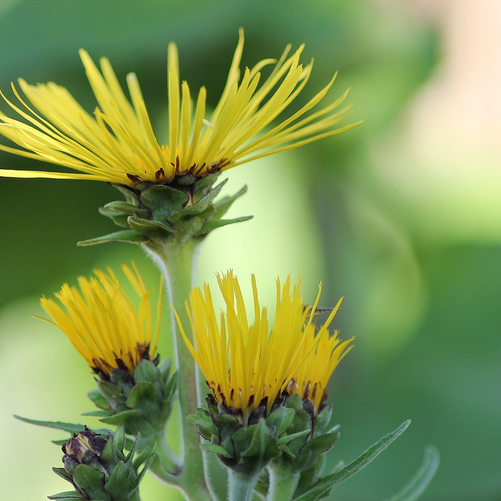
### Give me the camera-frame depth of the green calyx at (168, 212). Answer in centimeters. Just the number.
19.2

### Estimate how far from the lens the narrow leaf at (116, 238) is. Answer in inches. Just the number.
7.5

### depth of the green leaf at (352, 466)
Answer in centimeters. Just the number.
18.2

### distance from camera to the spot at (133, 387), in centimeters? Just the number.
19.8

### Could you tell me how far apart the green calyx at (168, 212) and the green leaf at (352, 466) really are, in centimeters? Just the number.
5.8

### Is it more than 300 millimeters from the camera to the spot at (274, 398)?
no

